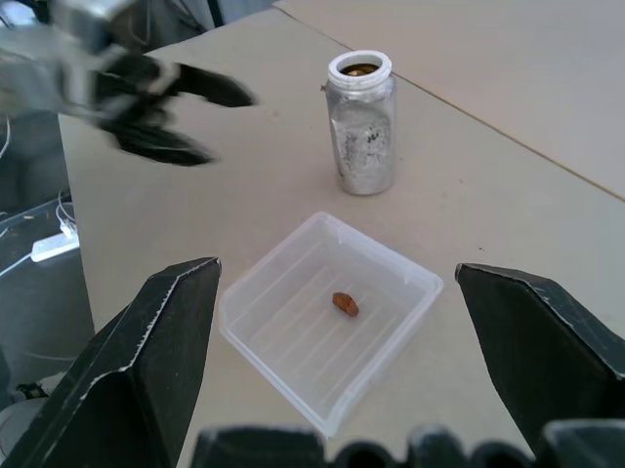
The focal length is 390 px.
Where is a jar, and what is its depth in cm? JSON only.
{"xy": [361, 82], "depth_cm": 27.3}
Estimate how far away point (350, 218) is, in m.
0.329
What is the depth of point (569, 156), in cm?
33.4
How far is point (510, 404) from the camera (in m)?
0.081
